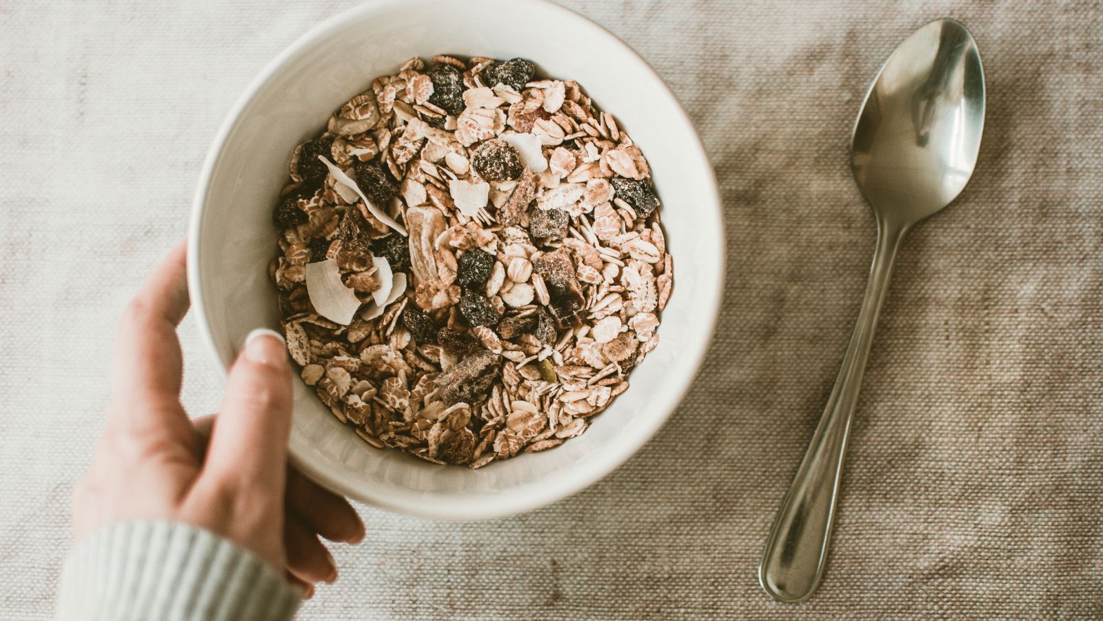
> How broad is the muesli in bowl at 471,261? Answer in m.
The muesli in bowl at 471,261: about 0.113 m.
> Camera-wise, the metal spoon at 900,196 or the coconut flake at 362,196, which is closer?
The coconut flake is closer.
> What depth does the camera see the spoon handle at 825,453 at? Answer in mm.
I'd estimate 256 mm.
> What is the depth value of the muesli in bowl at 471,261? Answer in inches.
That's 8.8 in.
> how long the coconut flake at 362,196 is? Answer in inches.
Estimated 1.3 in.
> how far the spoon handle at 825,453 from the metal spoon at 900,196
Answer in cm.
Approximately 8.7 cm.
